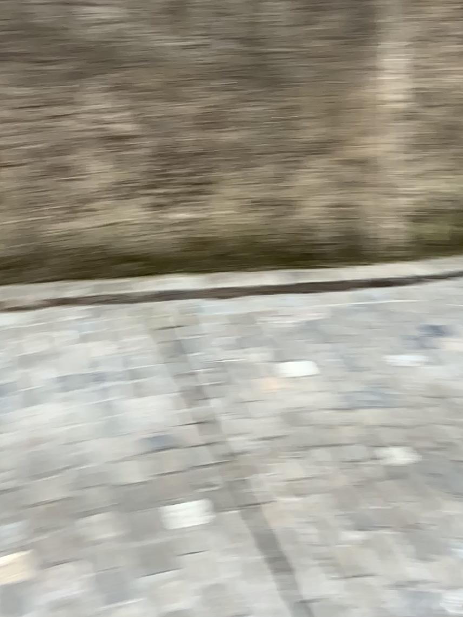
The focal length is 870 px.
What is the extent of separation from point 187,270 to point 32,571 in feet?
5.54

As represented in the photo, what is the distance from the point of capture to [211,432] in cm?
248

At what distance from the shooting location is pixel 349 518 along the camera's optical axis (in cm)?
214

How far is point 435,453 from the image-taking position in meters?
2.39

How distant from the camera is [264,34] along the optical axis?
10.5 ft

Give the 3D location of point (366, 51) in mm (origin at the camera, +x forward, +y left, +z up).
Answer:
(3298, -527, 1007)

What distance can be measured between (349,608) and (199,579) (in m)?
0.33

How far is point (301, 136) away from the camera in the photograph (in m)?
3.36

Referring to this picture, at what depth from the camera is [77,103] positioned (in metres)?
3.18

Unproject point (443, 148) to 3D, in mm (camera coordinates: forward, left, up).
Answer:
(3520, -881, 662)

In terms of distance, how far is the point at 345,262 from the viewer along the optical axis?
359 cm

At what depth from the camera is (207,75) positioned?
3.23m

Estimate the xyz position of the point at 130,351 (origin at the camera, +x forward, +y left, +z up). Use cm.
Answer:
(292, 33, -14)

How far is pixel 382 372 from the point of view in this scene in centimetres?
281

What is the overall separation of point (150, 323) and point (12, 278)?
0.63 m
